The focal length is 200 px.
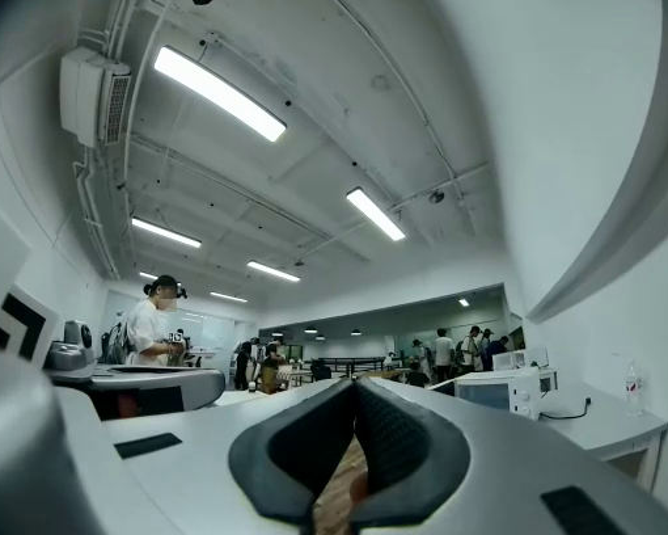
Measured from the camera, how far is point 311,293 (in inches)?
228.55

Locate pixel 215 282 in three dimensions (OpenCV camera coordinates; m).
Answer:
(-3.918, 0.459, 6.147)

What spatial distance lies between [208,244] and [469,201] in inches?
216.30

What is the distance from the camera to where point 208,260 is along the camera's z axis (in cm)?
540.0

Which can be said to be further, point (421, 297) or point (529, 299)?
point (421, 297)

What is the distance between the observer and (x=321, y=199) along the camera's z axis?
2.995m

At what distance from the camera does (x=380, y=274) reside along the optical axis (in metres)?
4.298

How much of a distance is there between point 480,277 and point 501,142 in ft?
7.829

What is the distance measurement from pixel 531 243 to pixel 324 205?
272.7 centimetres

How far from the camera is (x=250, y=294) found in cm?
663.0

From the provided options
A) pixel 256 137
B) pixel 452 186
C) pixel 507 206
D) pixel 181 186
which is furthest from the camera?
pixel 181 186

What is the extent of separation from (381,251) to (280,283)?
3913 millimetres

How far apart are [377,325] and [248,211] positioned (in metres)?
4.656

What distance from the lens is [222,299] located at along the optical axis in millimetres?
6081

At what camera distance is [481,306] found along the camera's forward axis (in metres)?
4.651

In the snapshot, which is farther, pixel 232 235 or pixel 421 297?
pixel 232 235

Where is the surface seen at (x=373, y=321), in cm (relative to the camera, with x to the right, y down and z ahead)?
(122.4, 169.1, 591.7)

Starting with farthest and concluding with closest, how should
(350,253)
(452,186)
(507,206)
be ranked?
(350,253) > (452,186) > (507,206)

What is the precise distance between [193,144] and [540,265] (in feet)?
12.642

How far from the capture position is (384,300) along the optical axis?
4.031 meters

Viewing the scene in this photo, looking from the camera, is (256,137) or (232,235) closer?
(256,137)

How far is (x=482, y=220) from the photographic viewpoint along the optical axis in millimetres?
2646

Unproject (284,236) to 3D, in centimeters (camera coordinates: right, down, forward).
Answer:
(-104.8, -65.7, 420.4)
